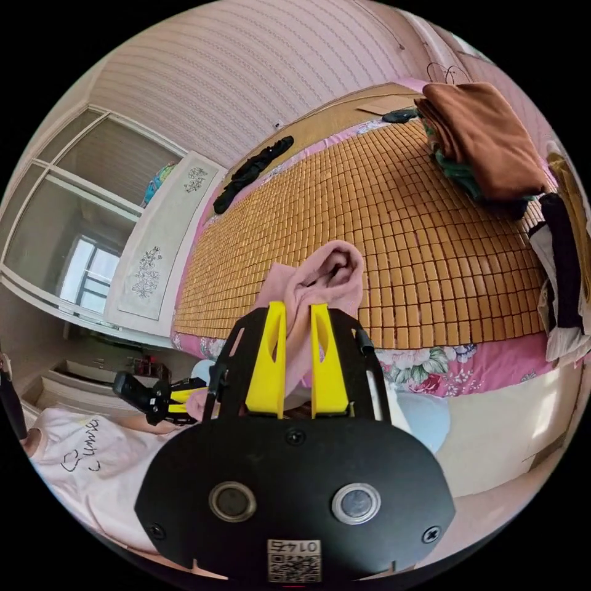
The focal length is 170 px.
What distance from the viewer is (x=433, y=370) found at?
23.1 centimetres

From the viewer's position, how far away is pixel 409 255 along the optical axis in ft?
0.995

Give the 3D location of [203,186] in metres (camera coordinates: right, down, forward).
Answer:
(-0.929, -1.141, 1.353)

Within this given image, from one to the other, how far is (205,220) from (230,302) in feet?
3.522

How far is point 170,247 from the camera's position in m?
1.138

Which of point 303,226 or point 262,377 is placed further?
point 303,226

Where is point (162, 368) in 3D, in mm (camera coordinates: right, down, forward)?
(-2811, 1389, 2812)

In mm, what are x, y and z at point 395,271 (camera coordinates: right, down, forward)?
(199, -62, 314)

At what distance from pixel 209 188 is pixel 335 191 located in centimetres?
157.9

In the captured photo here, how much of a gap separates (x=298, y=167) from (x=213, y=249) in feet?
2.128

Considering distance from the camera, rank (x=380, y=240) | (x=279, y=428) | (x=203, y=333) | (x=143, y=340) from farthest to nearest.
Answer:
(x=143, y=340) > (x=203, y=333) > (x=380, y=240) > (x=279, y=428)

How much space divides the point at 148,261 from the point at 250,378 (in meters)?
1.486

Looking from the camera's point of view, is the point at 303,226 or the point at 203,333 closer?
the point at 303,226

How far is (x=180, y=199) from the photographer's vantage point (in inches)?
46.94

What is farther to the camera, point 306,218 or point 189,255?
point 189,255

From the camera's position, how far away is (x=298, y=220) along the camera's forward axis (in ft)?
1.773

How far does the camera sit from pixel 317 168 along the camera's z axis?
570 mm

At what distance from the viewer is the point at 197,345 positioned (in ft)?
2.412

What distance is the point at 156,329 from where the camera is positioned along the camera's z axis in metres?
1.014

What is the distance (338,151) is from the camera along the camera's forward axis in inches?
20.87

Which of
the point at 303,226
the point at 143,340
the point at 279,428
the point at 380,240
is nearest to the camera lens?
the point at 279,428

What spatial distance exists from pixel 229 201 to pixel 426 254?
3.922 feet

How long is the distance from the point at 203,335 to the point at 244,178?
991 millimetres
